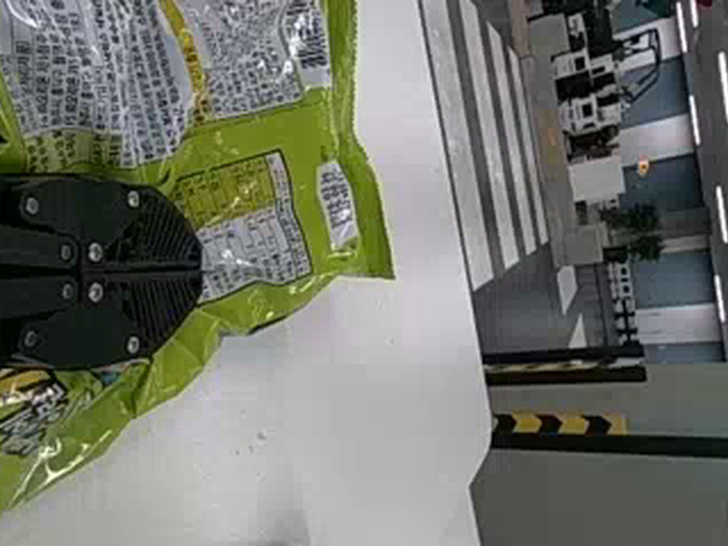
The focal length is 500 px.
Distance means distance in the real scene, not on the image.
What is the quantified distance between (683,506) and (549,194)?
3.58 meters

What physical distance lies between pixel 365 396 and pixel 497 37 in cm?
427.6

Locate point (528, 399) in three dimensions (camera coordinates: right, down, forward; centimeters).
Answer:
(77.8, 59.9, 236.9)

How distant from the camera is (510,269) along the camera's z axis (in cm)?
343.9

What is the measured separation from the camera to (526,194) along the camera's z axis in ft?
13.58

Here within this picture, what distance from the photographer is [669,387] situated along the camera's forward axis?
2202 millimetres

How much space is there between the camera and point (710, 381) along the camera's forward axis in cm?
218.4

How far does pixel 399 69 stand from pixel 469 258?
2.42 meters

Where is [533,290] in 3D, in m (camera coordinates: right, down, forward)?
(1.317, 0.133, 3.904)

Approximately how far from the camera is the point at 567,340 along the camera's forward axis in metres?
4.85

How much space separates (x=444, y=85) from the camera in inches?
109.13

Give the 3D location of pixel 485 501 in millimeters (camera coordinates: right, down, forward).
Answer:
(583, 1102, 2395)

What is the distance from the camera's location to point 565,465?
2199mm

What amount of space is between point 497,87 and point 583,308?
10.636 ft

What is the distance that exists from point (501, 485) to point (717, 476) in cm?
85.3

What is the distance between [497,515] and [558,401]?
0.63 m

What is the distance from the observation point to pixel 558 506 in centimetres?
222.3

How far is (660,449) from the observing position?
1.36 meters
